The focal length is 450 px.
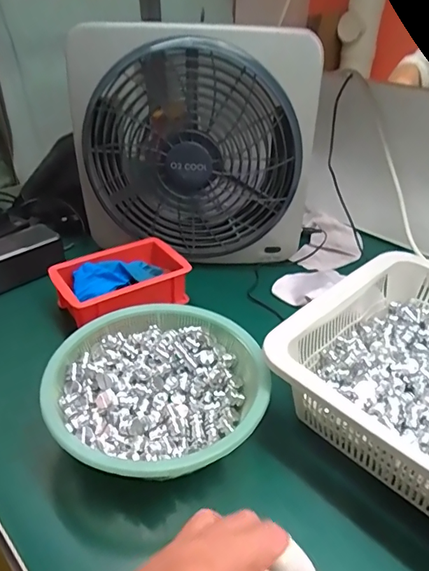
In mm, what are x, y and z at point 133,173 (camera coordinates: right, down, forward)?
(-110, -152, 610)

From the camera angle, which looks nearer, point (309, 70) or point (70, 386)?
point (70, 386)

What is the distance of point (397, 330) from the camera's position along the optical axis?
0.46 meters

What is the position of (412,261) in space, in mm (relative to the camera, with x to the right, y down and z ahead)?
(214, -26, 487)

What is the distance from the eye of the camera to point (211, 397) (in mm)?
429

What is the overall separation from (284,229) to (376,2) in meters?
2.15

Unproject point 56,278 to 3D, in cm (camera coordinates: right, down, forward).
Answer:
(-17.6, -0.8, 50.4)

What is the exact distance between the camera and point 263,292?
23.38 inches

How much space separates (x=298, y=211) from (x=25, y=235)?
1.218 feet

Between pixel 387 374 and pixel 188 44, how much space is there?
423 mm

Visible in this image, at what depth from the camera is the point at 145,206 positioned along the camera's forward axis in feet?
1.97

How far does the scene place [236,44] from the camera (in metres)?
0.51

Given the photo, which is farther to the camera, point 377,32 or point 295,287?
point 377,32

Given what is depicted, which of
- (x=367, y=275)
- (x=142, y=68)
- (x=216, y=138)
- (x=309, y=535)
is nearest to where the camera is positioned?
(x=309, y=535)

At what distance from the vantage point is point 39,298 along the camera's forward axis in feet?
2.01

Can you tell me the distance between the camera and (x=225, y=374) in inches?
17.11

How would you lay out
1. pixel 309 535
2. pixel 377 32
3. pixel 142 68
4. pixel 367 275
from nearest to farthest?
pixel 309 535
pixel 367 275
pixel 142 68
pixel 377 32

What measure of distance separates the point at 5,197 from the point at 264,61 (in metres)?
0.47

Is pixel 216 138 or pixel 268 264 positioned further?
pixel 268 264

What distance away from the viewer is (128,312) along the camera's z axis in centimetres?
45.9

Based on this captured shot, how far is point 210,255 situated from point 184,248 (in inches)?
1.54

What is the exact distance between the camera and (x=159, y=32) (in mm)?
529

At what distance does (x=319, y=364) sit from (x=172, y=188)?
0.29 metres
